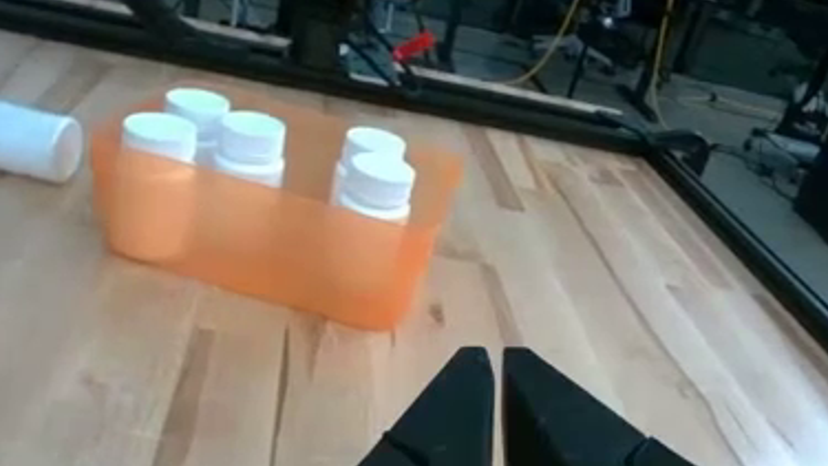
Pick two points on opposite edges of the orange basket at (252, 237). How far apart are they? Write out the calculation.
Real size ≈ 17.5 cm
Edges: (92, 144), (432, 248)
Size in pixels = √((432 − 92)² + (248 − 144)²) = 356 px
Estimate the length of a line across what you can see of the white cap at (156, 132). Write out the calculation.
Real size ≈ 3.6 cm
Edges: (123, 124), (196, 142)
Size in pixels = √((196 − 123)² + (142 − 124)²) = 75 px
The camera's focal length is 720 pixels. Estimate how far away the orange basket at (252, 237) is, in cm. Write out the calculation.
Depth = focal length × real size ÷ size in pixels = 720 × 17.5 ÷ 356 = 35.4 cm
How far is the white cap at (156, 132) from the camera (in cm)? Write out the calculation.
Depth = focal length × real size ÷ size in pixels = 720 × 3.6 ÷ 75 = 34.6 cm
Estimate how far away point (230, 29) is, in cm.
78.1
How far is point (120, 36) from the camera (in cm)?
66.3
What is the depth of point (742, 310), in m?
0.51
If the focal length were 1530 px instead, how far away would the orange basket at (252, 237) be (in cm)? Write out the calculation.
Depth = focal length × real size ÷ size in pixels = 1530 × 17.5 ÷ 356 = 75.2 cm
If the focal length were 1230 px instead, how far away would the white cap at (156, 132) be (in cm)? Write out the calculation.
Depth = focal length × real size ÷ size in pixels = 1230 × 3.6 ÷ 75 = 59.0 cm
